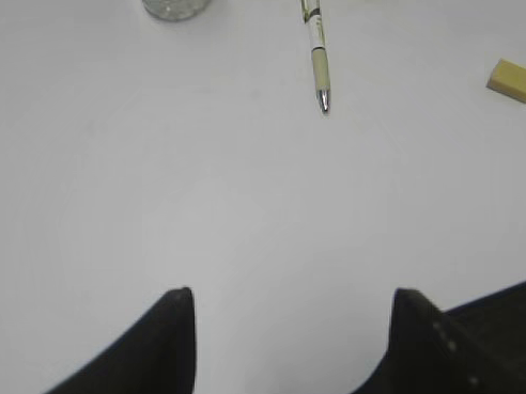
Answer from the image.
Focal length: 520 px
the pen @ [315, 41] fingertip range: 13 inches
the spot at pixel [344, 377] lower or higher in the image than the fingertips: lower
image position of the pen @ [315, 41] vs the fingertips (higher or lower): higher
